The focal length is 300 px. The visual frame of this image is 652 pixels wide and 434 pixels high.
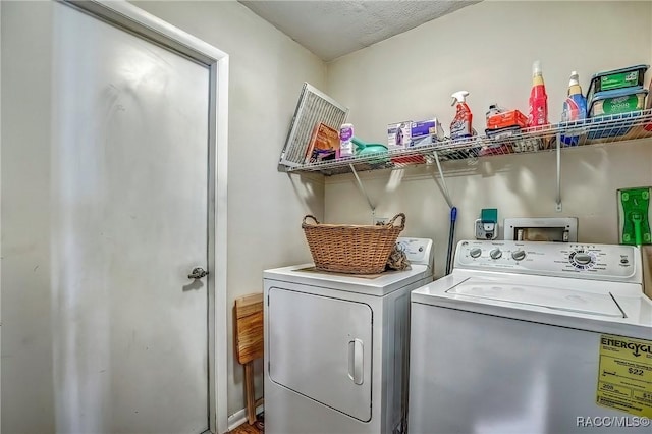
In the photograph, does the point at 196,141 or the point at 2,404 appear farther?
the point at 196,141

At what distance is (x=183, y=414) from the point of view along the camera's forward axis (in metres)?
1.59

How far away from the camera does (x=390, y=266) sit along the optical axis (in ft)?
5.19

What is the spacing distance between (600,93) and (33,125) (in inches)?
85.8

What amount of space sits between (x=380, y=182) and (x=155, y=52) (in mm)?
1512

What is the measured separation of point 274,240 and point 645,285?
1.81m

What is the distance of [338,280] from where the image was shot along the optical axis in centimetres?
132

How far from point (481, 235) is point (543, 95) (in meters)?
0.75

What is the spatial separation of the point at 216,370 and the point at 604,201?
2.16 meters

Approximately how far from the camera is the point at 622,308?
0.96 metres

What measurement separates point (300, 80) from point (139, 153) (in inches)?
49.8

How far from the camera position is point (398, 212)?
6.75ft

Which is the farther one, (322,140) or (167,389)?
(322,140)

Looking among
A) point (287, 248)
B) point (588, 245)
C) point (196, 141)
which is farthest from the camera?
point (287, 248)

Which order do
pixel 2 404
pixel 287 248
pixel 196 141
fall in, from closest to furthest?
1. pixel 2 404
2. pixel 196 141
3. pixel 287 248

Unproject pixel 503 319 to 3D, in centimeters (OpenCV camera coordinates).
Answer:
(57, 33, 95)

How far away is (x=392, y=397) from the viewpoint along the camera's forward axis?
1284 mm

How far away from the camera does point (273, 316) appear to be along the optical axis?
5.09 feet

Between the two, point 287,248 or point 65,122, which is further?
point 287,248

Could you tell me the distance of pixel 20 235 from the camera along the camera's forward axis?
109 centimetres

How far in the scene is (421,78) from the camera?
1.98 m

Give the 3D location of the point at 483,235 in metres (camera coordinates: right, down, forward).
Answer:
(0.88, 0.11, 1.68)

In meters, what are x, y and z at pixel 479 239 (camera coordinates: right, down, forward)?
(0.87, 0.13, 1.69)
